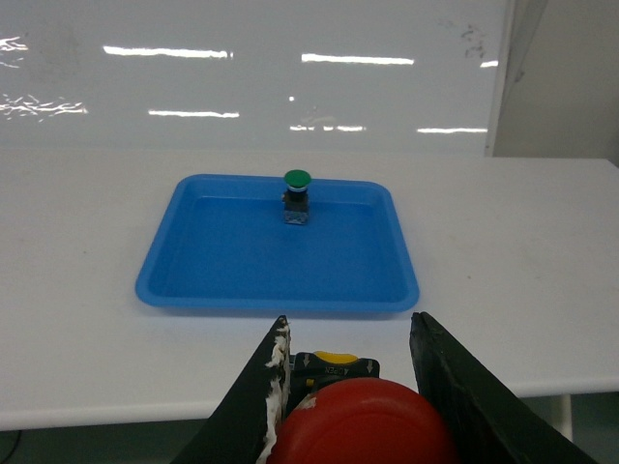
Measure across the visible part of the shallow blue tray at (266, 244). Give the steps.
True size: about 33.0 cm
Edge pixels: (152, 240), (407, 249)
Size in the image = sqrt((407 - 152)^2 + (249 - 240)^2) = 255 px
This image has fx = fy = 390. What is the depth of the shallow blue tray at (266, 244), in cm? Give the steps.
Depth = focal length * true size / size in the image = 390 * 33.0 / 255 = 50.5 cm
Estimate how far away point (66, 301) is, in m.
0.458
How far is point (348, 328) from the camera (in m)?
0.455
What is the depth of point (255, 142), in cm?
76.0
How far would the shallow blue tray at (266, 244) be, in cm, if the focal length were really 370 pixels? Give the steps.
Depth = focal length * true size / size in the image = 370 * 33.0 / 255 = 47.9 cm
